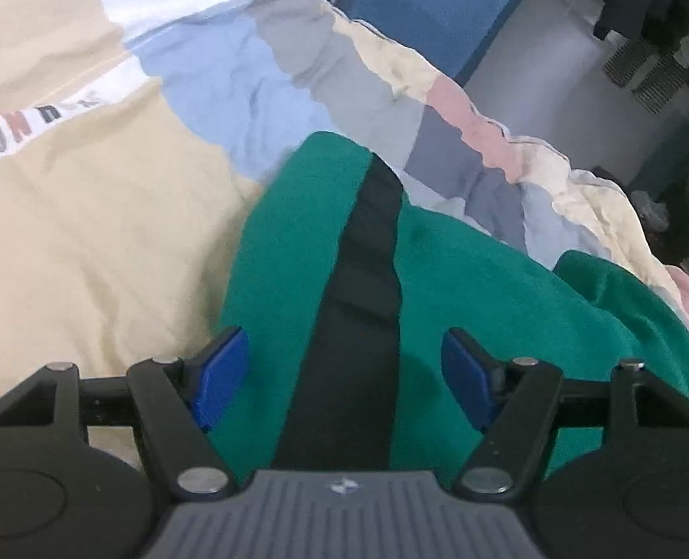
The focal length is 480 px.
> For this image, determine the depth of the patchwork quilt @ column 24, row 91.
~9.2 in
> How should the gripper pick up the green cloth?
Pinch a raised fold of the cloth gently between the fingers and lift slowly, taking care not to catch the bedding underneath.
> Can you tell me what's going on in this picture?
A gripper with blue-padded fingers is positioned over a green piece of fabric with a black stripe, which lies on a bedspread with beige, blue, grey and pink patches.
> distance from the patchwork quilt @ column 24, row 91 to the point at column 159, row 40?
~5.6 in
